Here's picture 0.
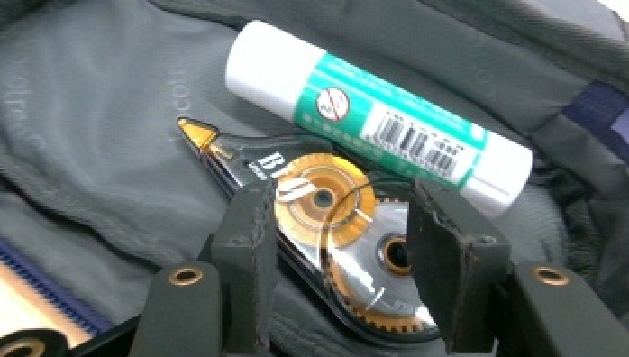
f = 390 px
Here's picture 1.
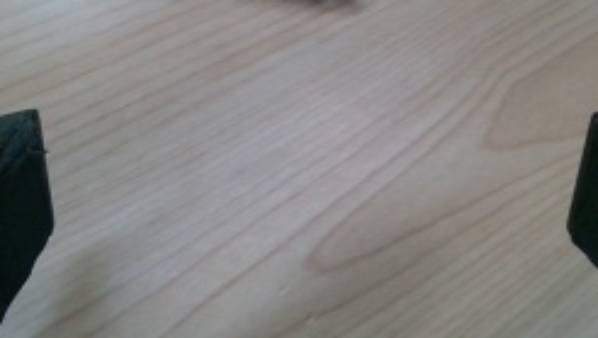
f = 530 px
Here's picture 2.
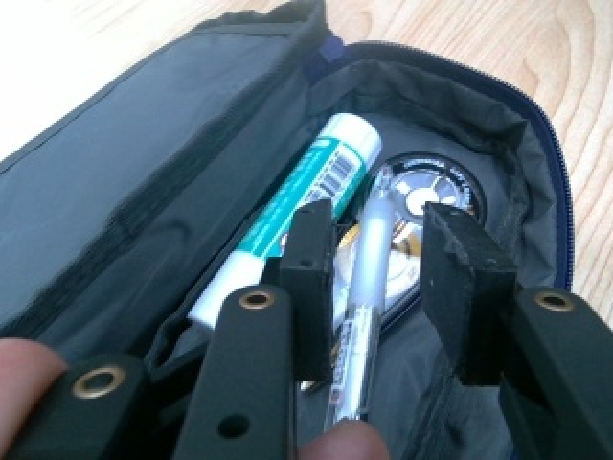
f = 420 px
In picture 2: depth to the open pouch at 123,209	12.2 centimetres
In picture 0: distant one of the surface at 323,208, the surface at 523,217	The surface at 523,217
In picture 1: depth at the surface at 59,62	13.0 centimetres
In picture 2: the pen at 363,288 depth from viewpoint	12.8 centimetres
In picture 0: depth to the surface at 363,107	11.6 centimetres
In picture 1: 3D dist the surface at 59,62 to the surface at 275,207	6.8 centimetres
